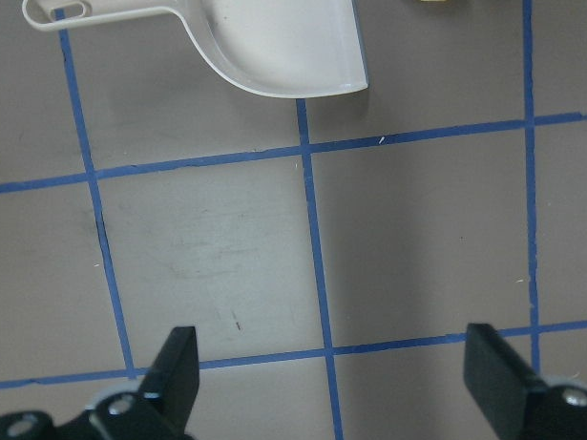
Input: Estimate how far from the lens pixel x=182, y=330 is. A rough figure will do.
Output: 0.14 meters
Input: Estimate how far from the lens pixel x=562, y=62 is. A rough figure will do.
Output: 0.46 meters
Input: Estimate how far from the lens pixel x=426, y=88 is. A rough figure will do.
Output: 0.47 meters
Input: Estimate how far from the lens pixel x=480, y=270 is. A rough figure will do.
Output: 0.50 meters
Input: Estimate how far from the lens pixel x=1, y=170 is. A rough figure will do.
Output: 0.50 meters
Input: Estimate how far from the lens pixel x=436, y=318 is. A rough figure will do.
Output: 0.51 meters
